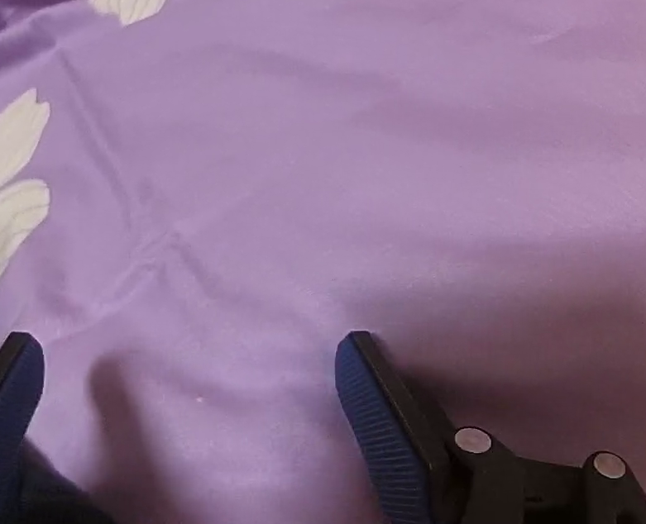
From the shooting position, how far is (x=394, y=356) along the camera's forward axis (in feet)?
0.368

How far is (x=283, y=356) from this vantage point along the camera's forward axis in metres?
0.120

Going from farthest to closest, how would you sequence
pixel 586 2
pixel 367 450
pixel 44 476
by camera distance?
pixel 586 2 > pixel 44 476 > pixel 367 450

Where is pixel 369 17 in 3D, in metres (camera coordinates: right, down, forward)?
(0.020, -0.086, 0.171)

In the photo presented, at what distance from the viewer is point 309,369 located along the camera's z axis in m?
0.117

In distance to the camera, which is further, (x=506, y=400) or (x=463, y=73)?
(x=463, y=73)

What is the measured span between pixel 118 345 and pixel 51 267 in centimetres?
5.0

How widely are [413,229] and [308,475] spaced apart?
62 mm

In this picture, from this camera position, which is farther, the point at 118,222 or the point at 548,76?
the point at 118,222

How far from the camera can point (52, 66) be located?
0.244 meters

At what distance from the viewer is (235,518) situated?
10.4 centimetres

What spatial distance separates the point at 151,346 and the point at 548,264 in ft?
0.335

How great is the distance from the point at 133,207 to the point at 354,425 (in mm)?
105

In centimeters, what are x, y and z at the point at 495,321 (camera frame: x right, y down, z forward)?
(3.8, 1.3, 10.8)

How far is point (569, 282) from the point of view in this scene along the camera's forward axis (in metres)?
0.107

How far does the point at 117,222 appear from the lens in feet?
0.530

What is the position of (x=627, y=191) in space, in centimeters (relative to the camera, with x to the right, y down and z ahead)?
(7.6, -1.5, 11.0)

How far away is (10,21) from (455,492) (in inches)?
13.46

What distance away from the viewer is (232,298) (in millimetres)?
132

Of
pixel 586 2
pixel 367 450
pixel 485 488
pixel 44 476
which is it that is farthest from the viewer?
pixel 586 2

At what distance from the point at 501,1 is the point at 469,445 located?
0.142 metres

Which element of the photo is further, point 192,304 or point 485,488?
point 192,304

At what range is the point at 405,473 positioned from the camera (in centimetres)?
8.0
